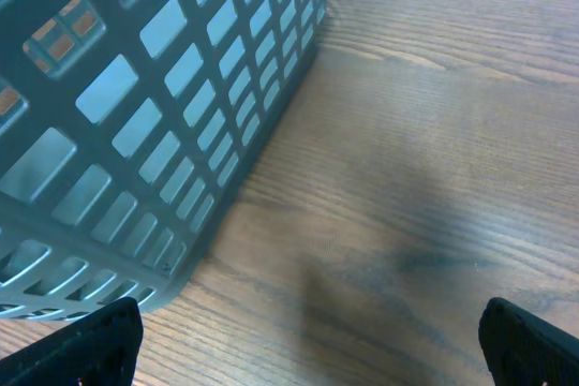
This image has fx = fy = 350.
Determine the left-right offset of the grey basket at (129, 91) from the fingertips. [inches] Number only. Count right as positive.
-2.7

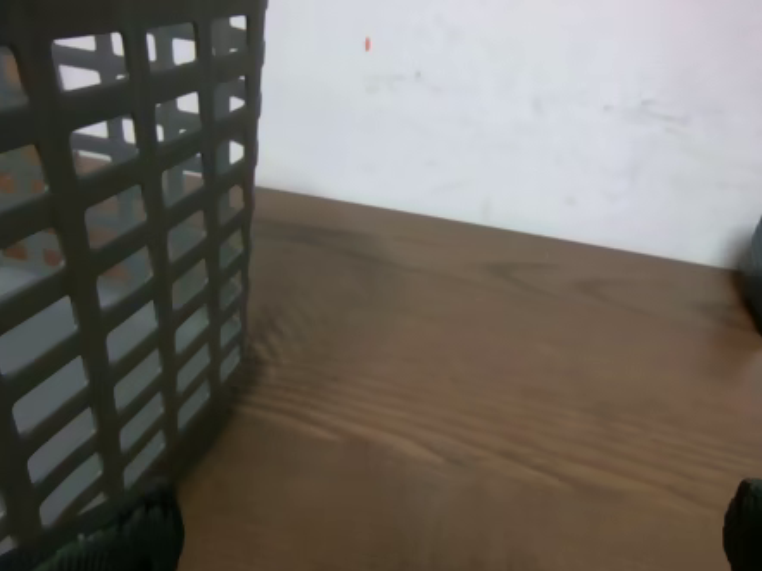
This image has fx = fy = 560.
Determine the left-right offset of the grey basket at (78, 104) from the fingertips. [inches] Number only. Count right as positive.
-3.9

